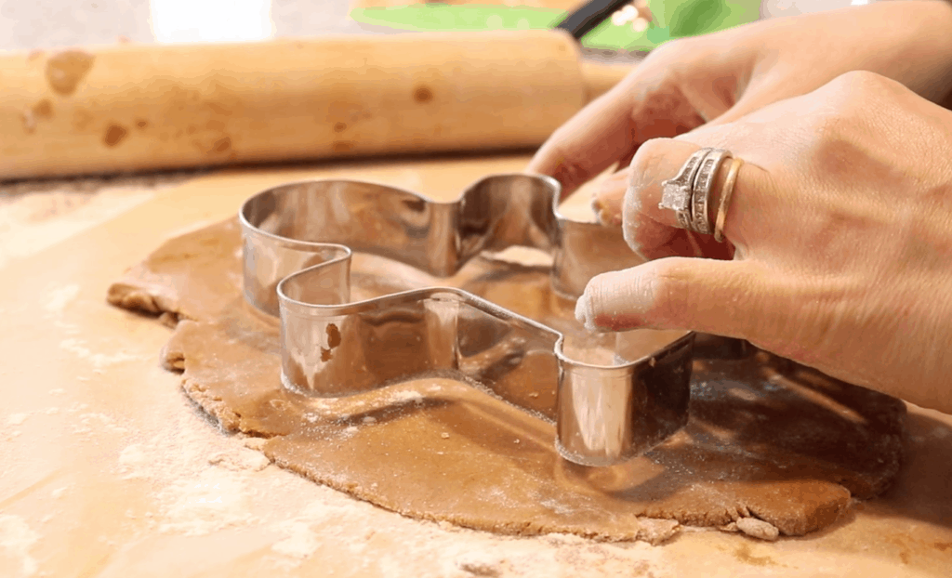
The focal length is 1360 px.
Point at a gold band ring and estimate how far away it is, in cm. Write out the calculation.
Location: (726, 198)
Endpoints: (715, 240), (736, 158)
Span in the image = √((736 - 715)² + (240 - 158)²) = 85 px
Physical span ≈ 1.7 cm
Depth = focal length · physical span / span in the image = 1360 · 1.7 / 85 = 27.2 cm
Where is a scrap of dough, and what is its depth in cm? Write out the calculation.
Location: (480, 460)
Endpoints: (109, 295), (879, 489)
Span in the image = √((879 - 109)² + (489 - 295)²) = 794 px
Physical span ≈ 17.5 cm
Depth = focal length · physical span / span in the image = 1360 · 17.5 / 794 = 30.0 cm
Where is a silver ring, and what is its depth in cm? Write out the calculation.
Location: (706, 189)
Endpoints: (696, 231), (714, 149)
Span in the image = √((714 - 696)² + (231 - 149)²) = 84 px
Physical span ≈ 1.8 cm
Depth = focal length · physical span / span in the image = 1360 · 1.8 / 84 = 29.1 cm
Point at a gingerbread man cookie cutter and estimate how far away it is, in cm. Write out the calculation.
Location: (448, 315)
Endpoints: (243, 228), (688, 391)
Span in the image = √((688 - 243)² + (391 - 228)²) = 474 px
Physical span ≈ 10.9 cm
Depth = focal length · physical span / span in the image = 1360 · 10.9 / 474 = 31.3 cm
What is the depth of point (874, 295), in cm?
27.0
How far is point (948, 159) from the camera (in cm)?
27.4
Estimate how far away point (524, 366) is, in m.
0.310
